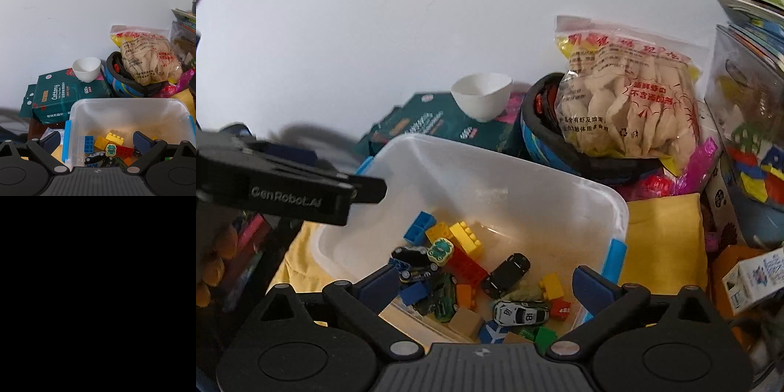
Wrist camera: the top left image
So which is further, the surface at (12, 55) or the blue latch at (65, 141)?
the surface at (12, 55)
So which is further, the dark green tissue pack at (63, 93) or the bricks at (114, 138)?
the dark green tissue pack
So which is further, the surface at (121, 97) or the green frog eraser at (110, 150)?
the surface at (121, 97)
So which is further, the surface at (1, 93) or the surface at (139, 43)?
the surface at (1, 93)
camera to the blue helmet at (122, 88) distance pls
399 millimetres
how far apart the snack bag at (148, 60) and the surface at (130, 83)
102 millimetres
